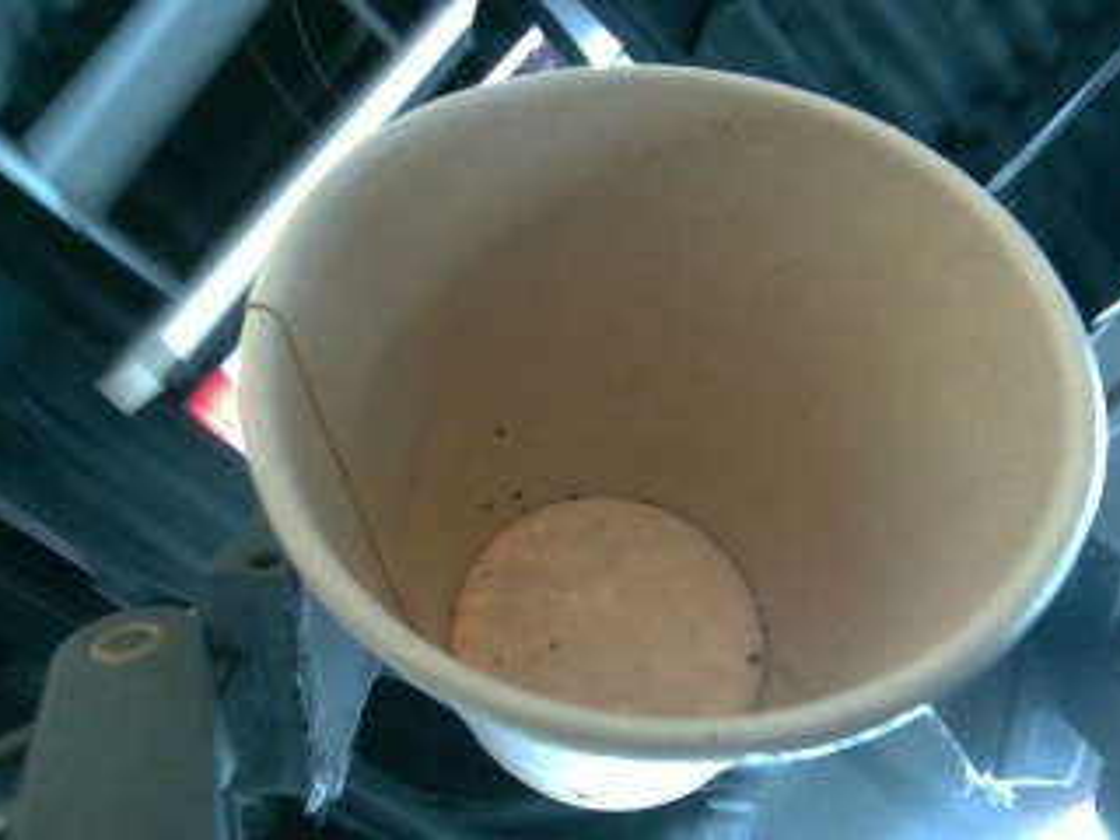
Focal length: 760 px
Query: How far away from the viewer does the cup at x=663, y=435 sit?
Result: 136 mm
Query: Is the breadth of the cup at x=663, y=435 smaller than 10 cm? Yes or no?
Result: yes
